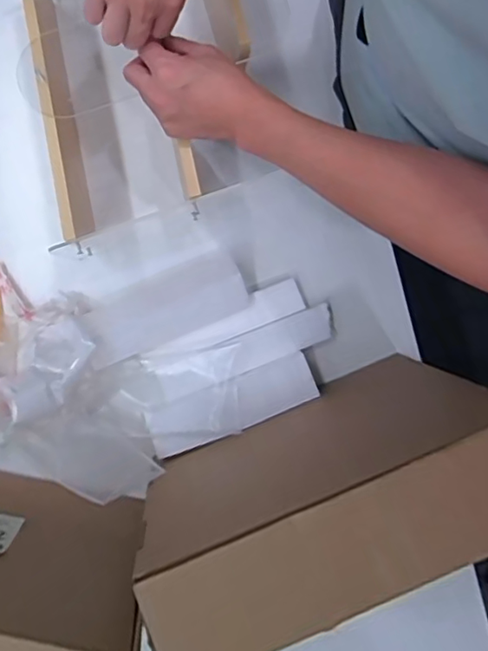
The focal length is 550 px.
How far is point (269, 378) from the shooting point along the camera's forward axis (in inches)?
27.15

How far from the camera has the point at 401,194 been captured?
40.1 cm

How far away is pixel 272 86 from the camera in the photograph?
0.688m

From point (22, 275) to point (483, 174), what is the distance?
0.529 meters

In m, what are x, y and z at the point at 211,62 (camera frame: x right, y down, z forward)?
(-0.031, -0.244, 0.461)

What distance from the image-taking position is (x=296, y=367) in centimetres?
69.4

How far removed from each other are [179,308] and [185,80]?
0.293 metres

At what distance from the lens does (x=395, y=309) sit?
73.7cm

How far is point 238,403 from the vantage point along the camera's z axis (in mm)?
680

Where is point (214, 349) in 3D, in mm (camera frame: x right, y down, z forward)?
(-40, 16, 674)

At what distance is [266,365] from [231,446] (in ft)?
0.335

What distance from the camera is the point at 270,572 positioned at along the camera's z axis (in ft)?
1.468

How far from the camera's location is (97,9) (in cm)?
40.8

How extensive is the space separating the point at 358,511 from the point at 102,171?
1.526 feet

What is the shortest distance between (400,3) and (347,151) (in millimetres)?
116

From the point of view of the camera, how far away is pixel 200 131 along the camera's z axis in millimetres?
497

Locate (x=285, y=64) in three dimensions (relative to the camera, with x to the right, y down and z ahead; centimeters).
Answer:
(5.6, -35.7, 68.8)

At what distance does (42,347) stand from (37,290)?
0.088 metres
